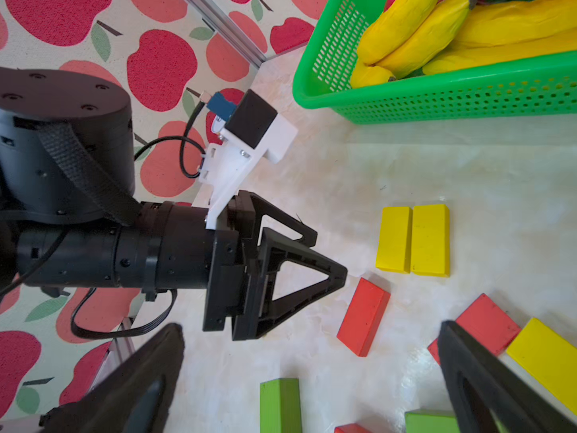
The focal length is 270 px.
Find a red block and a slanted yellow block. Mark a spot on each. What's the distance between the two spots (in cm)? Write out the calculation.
Red block: pixel (370, 299), depth ≈ 26.0 cm
Slanted yellow block: pixel (394, 249), depth ≈ 26.4 cm
Difference in the image plane ≈ 5.1 cm
Depth difference = 26.4 − 26.0 = 0.4 cm
Total distance = √(difference in the image plane² + depth difference²) = √(5.1² + 0.4²) = 5.1 cm
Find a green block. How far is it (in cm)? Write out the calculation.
Pixel: (280, 392)
Opposite edges: (260, 406), (299, 405)
Size in the image = √((299 − 260)² + (406 − 405)²) = 39 px
Actual size ≈ 4.0 cm
Depth = focal length × actual size ÷ size in the image = 270 × 4.0 ÷ 39 = 27.7 cm
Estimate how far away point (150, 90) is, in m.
0.67
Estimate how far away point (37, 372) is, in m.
0.56
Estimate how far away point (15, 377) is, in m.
0.54
